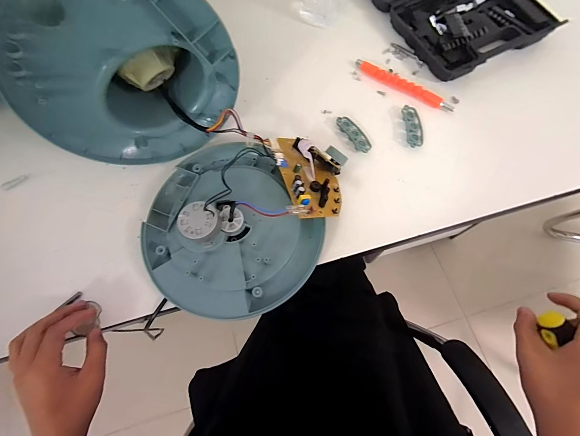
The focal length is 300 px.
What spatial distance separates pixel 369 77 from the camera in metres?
0.49

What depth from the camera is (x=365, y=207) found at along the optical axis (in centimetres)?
41.7

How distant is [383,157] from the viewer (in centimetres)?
44.5

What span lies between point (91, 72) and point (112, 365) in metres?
0.90

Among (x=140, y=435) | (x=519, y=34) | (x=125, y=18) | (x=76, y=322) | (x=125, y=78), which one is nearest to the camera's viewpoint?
(x=125, y=18)

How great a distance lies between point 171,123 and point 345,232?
0.31 m

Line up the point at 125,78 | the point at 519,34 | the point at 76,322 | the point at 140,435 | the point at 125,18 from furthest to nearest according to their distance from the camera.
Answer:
the point at 140,435
the point at 519,34
the point at 125,78
the point at 76,322
the point at 125,18

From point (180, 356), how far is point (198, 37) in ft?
3.27

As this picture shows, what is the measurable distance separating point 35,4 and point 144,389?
40.85 inches

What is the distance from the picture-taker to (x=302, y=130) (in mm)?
475

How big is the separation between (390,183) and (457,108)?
0.17 m

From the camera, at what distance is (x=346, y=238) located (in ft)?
1.33

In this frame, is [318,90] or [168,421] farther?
[168,421]

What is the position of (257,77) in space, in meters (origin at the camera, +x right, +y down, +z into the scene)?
(-0.053, -0.233, 0.503)

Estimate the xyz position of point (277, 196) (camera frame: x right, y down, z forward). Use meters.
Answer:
(-0.018, -0.030, 0.429)

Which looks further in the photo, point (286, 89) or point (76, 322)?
point (286, 89)

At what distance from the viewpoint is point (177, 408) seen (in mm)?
983

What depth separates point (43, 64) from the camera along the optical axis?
319mm

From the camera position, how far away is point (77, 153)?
0.40 m

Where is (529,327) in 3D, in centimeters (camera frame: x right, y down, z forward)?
(24.4, 11.2, 30.9)

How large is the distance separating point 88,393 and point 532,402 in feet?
1.51

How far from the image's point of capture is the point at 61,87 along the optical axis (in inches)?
13.50

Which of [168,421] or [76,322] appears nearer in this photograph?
[76,322]
